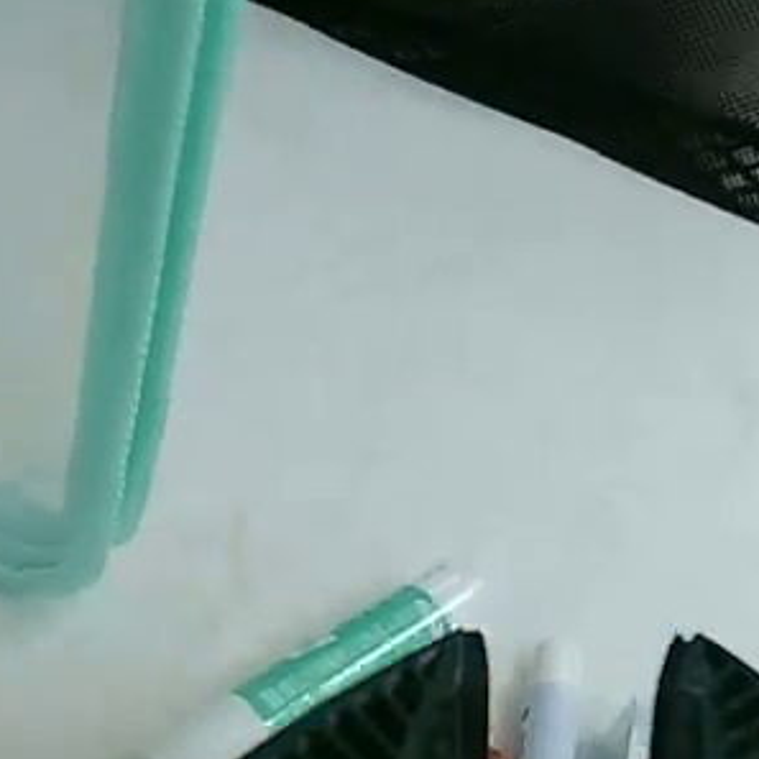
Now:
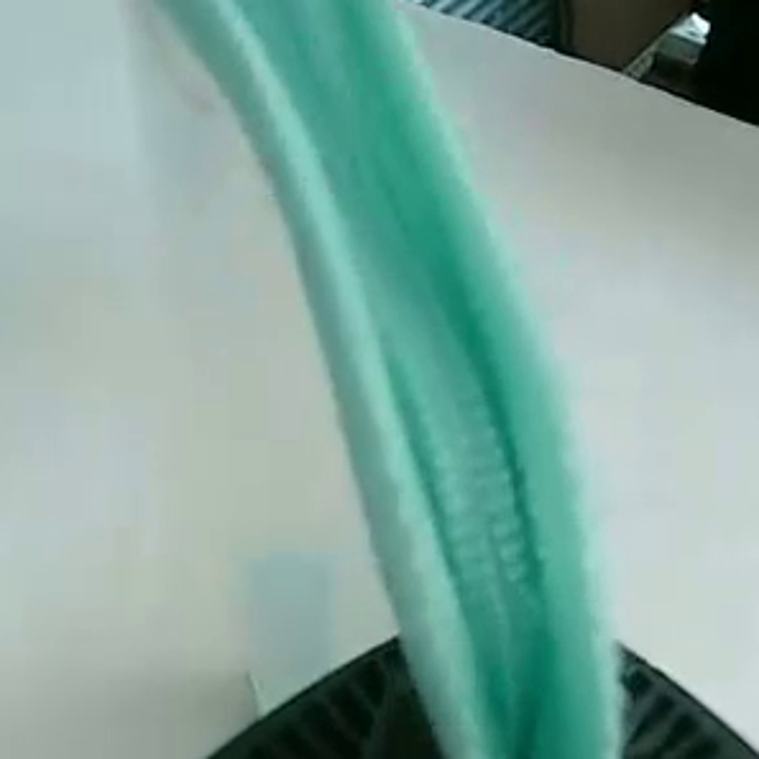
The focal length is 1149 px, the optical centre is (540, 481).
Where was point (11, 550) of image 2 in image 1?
out of view
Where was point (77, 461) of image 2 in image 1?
out of view
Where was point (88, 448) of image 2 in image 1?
out of view
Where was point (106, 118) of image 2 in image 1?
out of view
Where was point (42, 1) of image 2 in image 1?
out of view
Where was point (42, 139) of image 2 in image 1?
out of view
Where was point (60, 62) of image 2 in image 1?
out of view
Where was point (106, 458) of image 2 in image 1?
out of view
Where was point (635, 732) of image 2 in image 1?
on the gripper
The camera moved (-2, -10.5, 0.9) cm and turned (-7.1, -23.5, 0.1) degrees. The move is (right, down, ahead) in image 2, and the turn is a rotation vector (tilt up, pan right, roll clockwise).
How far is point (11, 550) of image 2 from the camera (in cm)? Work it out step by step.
Match in image 1: out of view, so can't triangulate
Estimated depth ≈ 30.4 cm
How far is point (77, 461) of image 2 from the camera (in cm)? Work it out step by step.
Match in image 1: out of view, so can't triangulate
Estimated depth ≈ 32.2 cm
